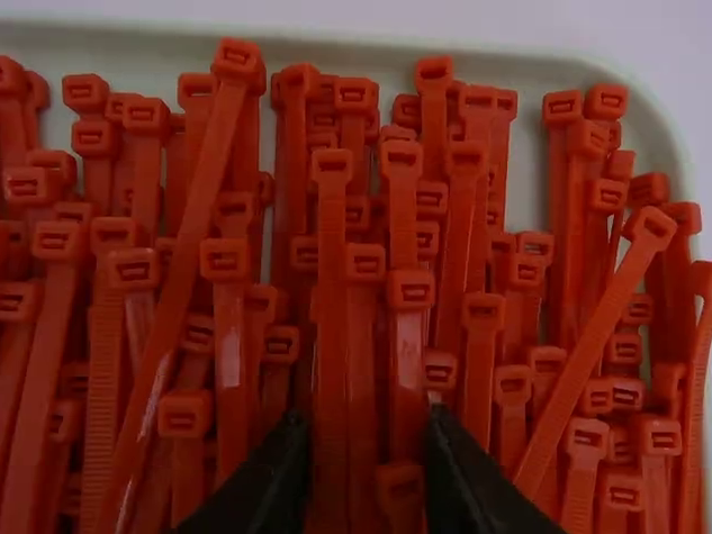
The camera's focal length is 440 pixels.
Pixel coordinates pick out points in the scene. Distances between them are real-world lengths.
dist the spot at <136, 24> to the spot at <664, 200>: 14 cm
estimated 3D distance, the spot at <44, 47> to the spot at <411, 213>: 10 cm
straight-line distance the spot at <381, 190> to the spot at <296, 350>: 4 cm
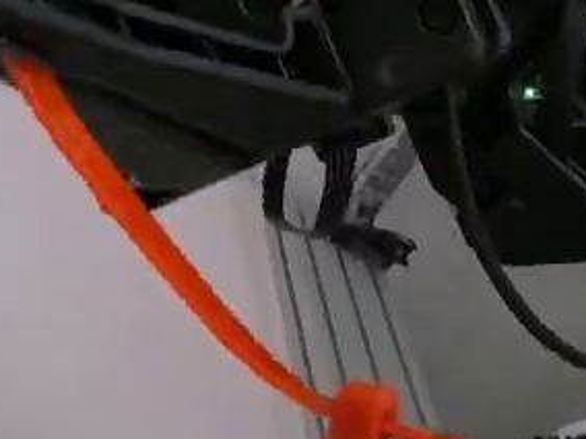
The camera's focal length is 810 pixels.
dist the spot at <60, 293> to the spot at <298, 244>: 29 cm
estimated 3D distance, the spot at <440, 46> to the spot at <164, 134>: 5 cm
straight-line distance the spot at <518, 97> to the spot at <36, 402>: 40 cm
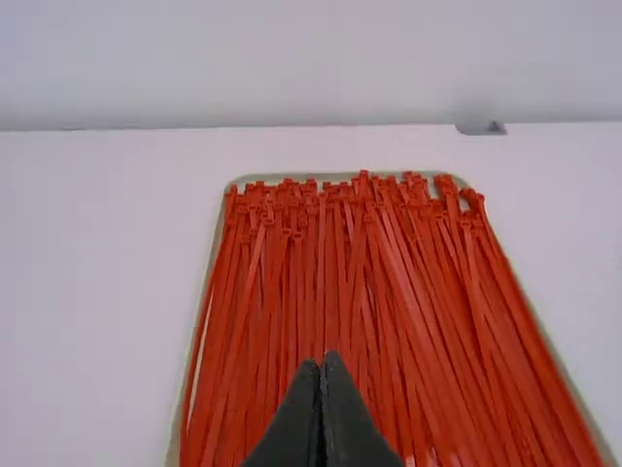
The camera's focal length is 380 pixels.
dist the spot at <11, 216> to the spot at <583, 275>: 55 cm
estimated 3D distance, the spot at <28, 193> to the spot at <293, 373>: 36 cm
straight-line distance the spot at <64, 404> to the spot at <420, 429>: 23 cm
